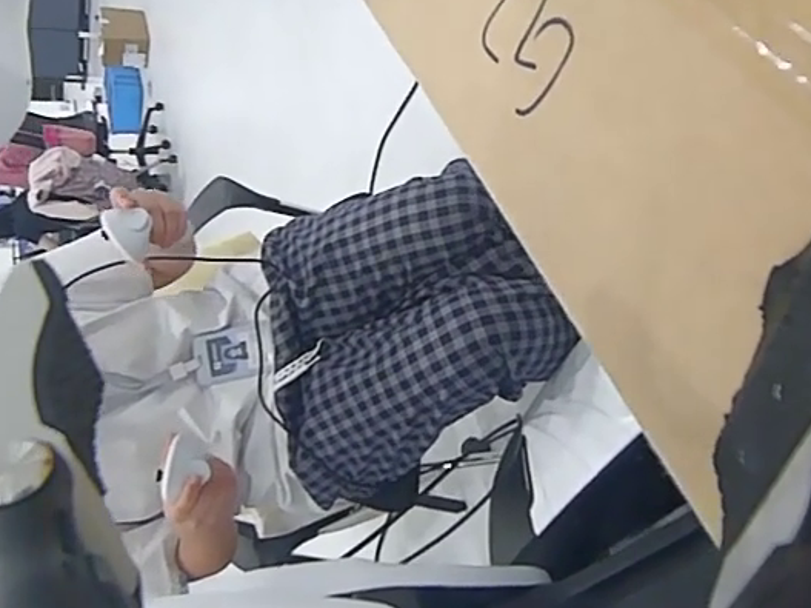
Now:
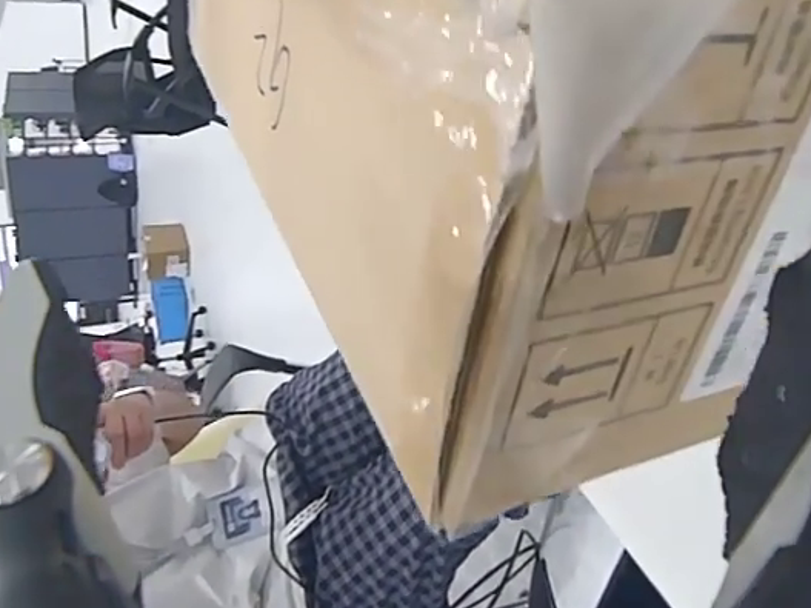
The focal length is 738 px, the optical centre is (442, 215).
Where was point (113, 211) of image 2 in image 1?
out of view
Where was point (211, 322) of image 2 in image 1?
[168, 121]
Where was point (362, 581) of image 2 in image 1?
[349, 436]
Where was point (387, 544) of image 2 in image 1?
[381, 407]
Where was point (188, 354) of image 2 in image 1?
[141, 149]
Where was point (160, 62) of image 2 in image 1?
out of view
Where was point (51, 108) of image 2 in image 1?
out of view
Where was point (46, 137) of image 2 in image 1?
out of view
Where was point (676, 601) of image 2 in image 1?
hidden
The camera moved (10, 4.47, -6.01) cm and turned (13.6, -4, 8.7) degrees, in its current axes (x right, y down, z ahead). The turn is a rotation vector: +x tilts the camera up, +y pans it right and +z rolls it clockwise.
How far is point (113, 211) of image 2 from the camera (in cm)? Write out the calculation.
Match in image 1: out of view, so can't triangulate
Estimated depth: about 541.9 cm
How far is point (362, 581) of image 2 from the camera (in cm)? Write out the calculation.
Match in image 1: (349, 436)
Lens distortion: small
With the camera's turn undone = (349, 436) rotated by (-13.6, 4, -8.7) degrees = (446, 653)
Parallax in x = 446 - 362 = 84 px
Pixels from centre = 446 - 442 = 4 px
Depth = (focal length * move right - pixels from centre * move ahead) / parallax = (738 * 10 - 4 * (-6.01)) / 84 = (7380 - (-24.04)) / 84 = 7404.04 / 84 = 88.1 cm
